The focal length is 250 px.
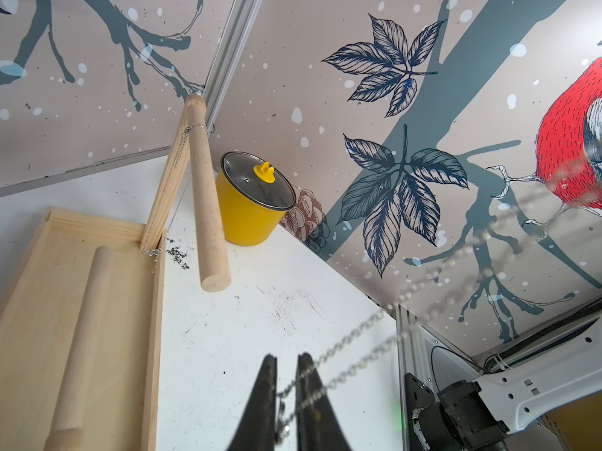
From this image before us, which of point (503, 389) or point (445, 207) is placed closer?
point (503, 389)

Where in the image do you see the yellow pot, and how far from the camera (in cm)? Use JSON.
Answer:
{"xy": [247, 218], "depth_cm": 48.2}

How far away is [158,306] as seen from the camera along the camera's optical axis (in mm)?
322

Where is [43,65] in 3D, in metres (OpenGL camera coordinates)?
(-0.355, 0.206, -0.322)

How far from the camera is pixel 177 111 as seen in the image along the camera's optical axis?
0.61m

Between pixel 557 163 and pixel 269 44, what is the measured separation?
63.1 cm

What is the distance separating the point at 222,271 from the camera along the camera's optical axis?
14.5cm

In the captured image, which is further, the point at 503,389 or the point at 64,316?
the point at 503,389

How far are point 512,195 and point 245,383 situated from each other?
613mm

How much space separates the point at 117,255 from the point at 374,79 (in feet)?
1.85

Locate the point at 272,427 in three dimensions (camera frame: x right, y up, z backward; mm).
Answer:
(-8, -49, -66)

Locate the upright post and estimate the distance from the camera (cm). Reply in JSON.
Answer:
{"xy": [164, 188], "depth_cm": 33.7}

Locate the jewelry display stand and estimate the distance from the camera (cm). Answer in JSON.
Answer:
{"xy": [25, 305], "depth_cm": 27.1}

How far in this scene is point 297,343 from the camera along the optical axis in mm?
457

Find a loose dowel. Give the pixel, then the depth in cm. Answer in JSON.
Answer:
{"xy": [83, 331], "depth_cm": 17.1}

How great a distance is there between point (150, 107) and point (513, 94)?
71.4 centimetres

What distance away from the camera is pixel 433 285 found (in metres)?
0.70

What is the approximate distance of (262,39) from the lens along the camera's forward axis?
22.84 inches

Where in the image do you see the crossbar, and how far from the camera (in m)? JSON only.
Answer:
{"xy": [207, 203], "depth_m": 0.178}

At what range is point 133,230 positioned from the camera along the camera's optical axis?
383mm

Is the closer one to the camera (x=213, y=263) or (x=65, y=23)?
(x=213, y=263)

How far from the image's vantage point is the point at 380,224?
0.66m

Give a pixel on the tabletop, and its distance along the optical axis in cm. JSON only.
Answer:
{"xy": [219, 352], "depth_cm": 36.6}
